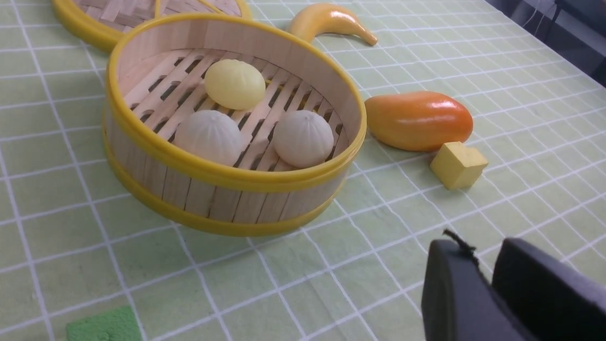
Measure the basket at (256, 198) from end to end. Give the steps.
Real size ≈ 19.0 cm
Endpoints: (106, 100), (356, 152)
Apparent size = √((356 - 106)² + (152 - 100)²) = 255 px
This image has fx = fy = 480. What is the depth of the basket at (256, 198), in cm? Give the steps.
Distance from the camera = focal length · real size / apparent size = 480 · 19.0 / 255 = 35.8 cm
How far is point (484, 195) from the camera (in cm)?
51.6
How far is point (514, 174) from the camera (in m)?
0.57
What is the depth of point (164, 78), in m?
0.43
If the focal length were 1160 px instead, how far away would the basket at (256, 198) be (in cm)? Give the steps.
Distance from the camera = focal length · real size / apparent size = 1160 · 19.0 / 255 = 86.4 cm
